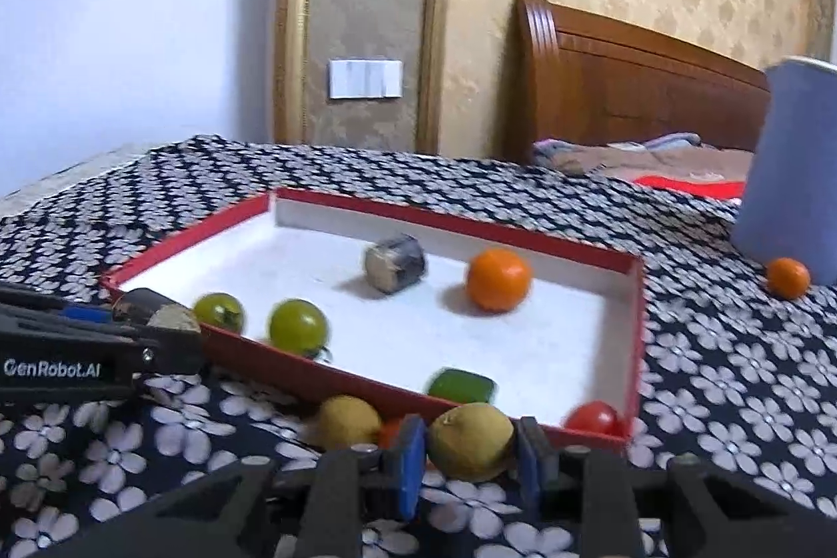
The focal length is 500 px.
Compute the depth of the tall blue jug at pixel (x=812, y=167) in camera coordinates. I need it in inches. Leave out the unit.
16.1
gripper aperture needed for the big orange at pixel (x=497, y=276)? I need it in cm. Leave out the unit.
4.1
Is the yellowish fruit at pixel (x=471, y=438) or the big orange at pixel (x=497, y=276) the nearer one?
yellowish fruit
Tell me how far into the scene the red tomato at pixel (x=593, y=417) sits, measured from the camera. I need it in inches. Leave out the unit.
8.4
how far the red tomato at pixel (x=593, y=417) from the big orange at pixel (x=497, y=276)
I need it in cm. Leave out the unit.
12.6
